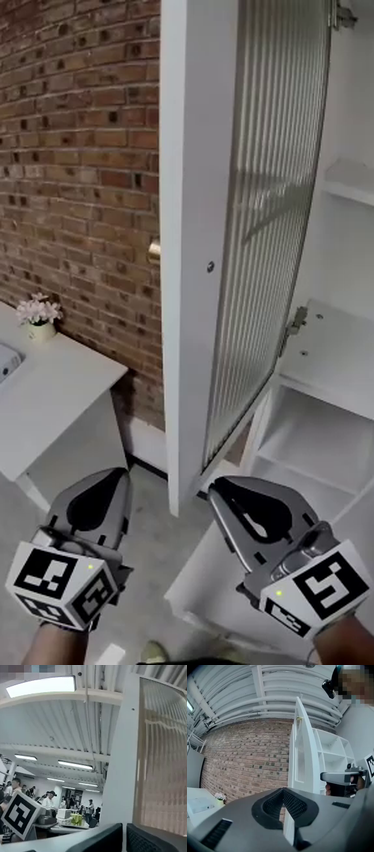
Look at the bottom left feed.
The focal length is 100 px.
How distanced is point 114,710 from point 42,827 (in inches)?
71.07

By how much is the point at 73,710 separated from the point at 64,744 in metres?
1.32

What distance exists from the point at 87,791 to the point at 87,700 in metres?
3.31

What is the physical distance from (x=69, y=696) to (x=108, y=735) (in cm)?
120.5

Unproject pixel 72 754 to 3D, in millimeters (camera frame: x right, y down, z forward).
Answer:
(-666, -134, 3172)

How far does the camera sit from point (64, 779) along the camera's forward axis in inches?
163.79

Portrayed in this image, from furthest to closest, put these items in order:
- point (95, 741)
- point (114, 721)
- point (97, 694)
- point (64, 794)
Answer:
point (64, 794)
point (95, 741)
point (114, 721)
point (97, 694)

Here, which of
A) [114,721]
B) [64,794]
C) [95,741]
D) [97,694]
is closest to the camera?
[97,694]

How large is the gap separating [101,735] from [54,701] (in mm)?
1212

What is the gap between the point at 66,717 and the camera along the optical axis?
6.748 ft

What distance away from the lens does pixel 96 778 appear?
381.5cm

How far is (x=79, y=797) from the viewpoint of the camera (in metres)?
4.02

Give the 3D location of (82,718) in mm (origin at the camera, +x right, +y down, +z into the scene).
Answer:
(-234, -800, 2012)

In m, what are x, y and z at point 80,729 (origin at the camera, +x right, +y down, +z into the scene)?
(-0.310, -0.661, 2.314)

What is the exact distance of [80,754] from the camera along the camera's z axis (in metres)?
3.13

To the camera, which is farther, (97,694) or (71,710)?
(71,710)

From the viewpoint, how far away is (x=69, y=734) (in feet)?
8.43

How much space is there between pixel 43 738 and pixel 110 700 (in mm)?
2443

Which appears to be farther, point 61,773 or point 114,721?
point 61,773

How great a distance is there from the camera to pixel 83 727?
223.8 centimetres

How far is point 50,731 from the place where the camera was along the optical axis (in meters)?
2.60

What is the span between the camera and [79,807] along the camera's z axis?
380.6cm
